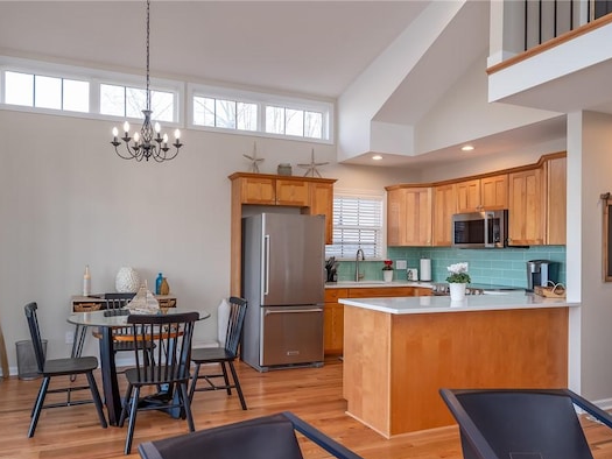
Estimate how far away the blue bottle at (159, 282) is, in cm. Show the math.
Opposite edges: (160, 272), (156, 294)
Actual size ~ 25.2 cm
Size in pixels = sqrt((160 - 156)**2 + (294 - 272)**2) = 22 px
Focal length ~ 500 px
Depth = focal length * actual size / size in pixels = 500 * 25.2 / 22 = 572.7 cm
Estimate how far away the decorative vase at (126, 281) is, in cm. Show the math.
Opposite edges: (127, 266), (127, 293)
Actual size ~ 28.4 cm
Size in pixels = 293 - 266 = 27 px
Depth = focal length * actual size / size in pixels = 500 * 28.4 / 27 = 525.9 cm
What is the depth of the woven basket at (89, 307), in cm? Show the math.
Opposite edges: (72, 307), (101, 306)
Actual size ~ 28.7 cm
Size in pixels = sqrt((101 - 72)**2 + (307 - 306)**2) = 29 px
Depth = focal length * actual size / size in pixels = 500 * 28.7 / 29 = 494.8 cm
